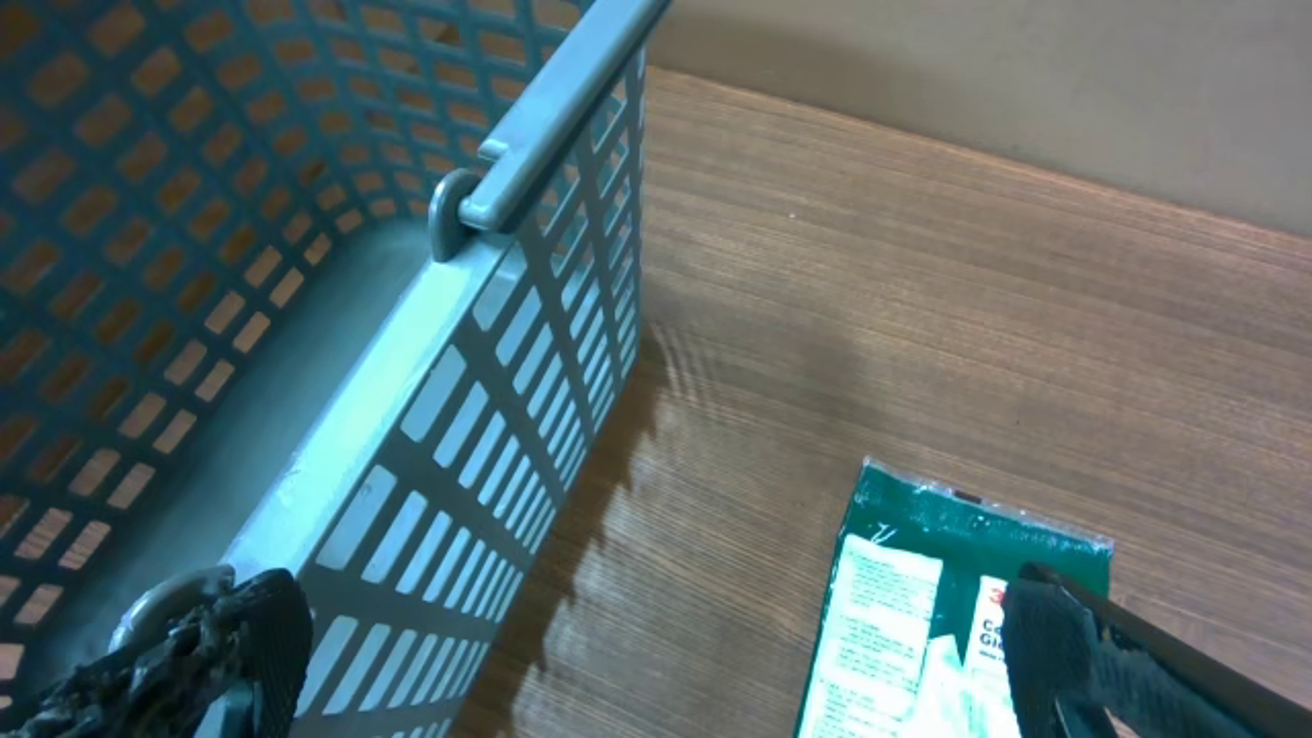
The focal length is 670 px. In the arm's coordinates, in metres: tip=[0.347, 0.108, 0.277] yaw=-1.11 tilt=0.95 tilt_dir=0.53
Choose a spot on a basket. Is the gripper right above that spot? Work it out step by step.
Basket: at (320, 203)
Going straight down, the gripper lands at: (708, 694)
Gap right in the picture ≈ -0.247 m
Gap up in the picture ≈ 0.291 m
Picture right, in the arm's axes = (cos(yaw), sin(yaw)) = (cos(-1.11), sin(-1.11)) = (0.445, -0.896)
Picture up, in the arm's axes = (-sin(yaw), cos(yaw)) = (0.896, 0.445)
Move = gap right * picture right + gap up * picture up = -0.247 * (0.445, -0.896) + 0.291 * (0.896, 0.445) = (0.151, 0.351) m
Goal = tip + move = (0.347, 0.108) + (0.151, 0.351) = (0.498, 0.459) m
Distance to move = sqrt(0.151^2 + 0.351^2) = 0.382 m
Lined up (within 0.02 m)? 0.382 >= 0.02, so no
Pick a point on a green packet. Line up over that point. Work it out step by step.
Green packet: at (909, 665)
Going straight down, the gripper lands at: (708, 694)
Gap right in the picture ≈ 0.101 m
Gap up in the picture ≈ 0.013 m
Picture right, in the arm's axes = (cos(yaw), sin(yaw)) = (cos(-1.11), sin(-1.11)) = (0.445, -0.896)
Picture up, in the arm's axes = (-sin(yaw), cos(yaw)) = (0.896, 0.445)
Move = gap right * picture right + gap up * picture up = 0.101 * (0.445, -0.896) + 0.013 * (0.896, 0.445) = (0.057, -0.085) m
Goal = tip + move = (0.347, 0.108) + (0.057, -0.085) = (0.404, 0.023) m
Distance to move = sqrt(0.057^2 + (-0.085)^2) = 0.102 m
Lined up to begin with (within 0.02 m)? 0.102 >= 0.02, so no
